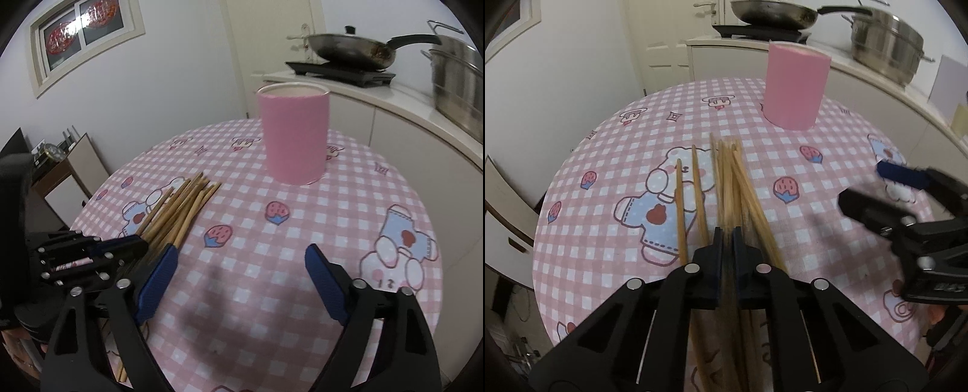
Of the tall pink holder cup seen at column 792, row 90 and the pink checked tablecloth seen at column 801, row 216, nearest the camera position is the pink checked tablecloth.
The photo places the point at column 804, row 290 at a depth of 0.067 metres.
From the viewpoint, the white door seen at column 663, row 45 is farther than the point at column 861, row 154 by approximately 0.767 metres.
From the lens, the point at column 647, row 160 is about 0.201 metres away.
